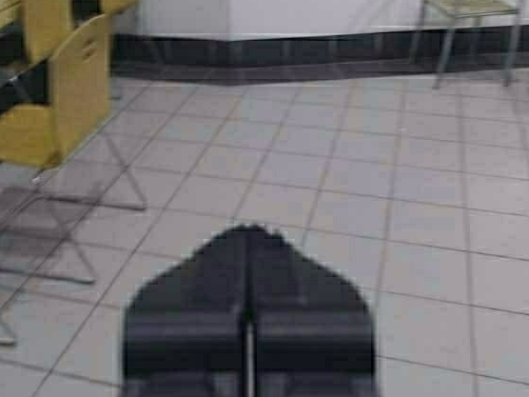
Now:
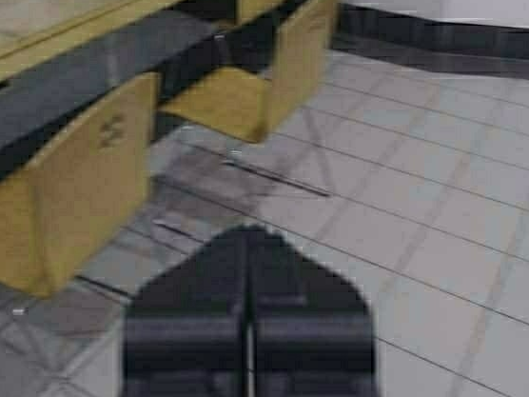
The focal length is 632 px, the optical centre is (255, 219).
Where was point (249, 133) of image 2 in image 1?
[47, 159]
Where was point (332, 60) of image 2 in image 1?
[139, 89]
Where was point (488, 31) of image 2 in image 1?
[273, 44]
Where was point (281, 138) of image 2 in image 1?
[92, 165]
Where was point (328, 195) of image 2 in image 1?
[145, 209]
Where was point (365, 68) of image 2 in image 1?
[168, 91]
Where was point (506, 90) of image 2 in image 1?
[296, 93]
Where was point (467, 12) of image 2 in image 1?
[251, 29]
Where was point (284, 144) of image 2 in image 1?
[96, 170]
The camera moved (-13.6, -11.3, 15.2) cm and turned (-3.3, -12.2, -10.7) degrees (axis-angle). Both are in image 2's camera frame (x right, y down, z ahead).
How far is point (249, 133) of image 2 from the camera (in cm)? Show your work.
In image 1: (47, 159)
Lens distortion: small
With the camera's turn undone = (47, 159) rotated by (3.3, 12.2, 10.7) degrees = (204, 101)
Parallax in x = 204 - 249 = -45 px
Pixels from centre = 204 - 255 = -51 px
Depth = (focal length × move right - pixels from centre × move ahead) / parallax = (632 × (-13.6) - (-51) × 15.2) / (-45) = (-8595.2 - (-775.2)) / (-45) = -7820 / (-45) = 173.8 cm
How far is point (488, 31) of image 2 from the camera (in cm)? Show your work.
In image 1: (273, 44)
Lens distortion: small
With the camera's turn undone = (273, 44) rotated by (3.3, 12.2, 10.7) degrees = (449, 17)
Parallax in x = 449 - 488 = -39 px
Pixels from centre = 449 - 255 = 194 px
Depth = (focal length × move right - pixels from centre × move ahead) / parallax = (632 × (-13.6) - 194 × 15.2) / (-39) = (-8595.2 - 2948.8) / (-39) = -11544 / (-39) = 296.0 cm
